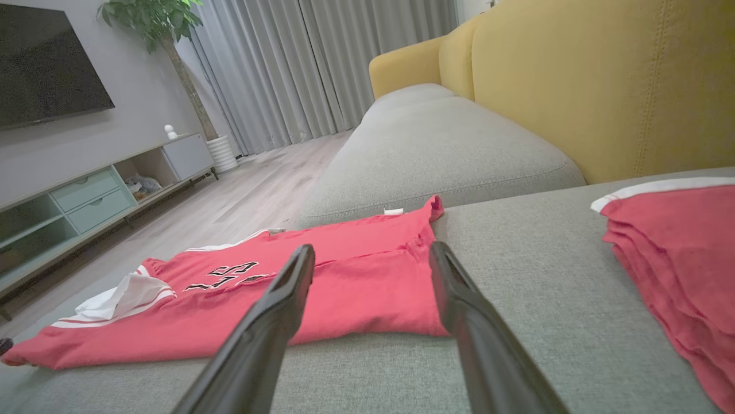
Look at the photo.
(1) How far away does the TV cabinet located at (85, 196) sit from the point where this was shot? Report lengths in m. Return JSON.
Solution: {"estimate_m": 1.69}
(2) In this picture, how far from the camera is pixel (227, 64)? Report lengths in m. Return JSON.
Solution: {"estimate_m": 3.31}
(3) Which one is closer to the lens, pixel (633, 217) or pixel (369, 130), in this image? Return JSON.
Solution: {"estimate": "pixel (633, 217)"}
(4) How far do you reckon pixel (284, 108) is from pixel (633, 217)? Report lengths in m. Return JSON.
Solution: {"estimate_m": 3.84}
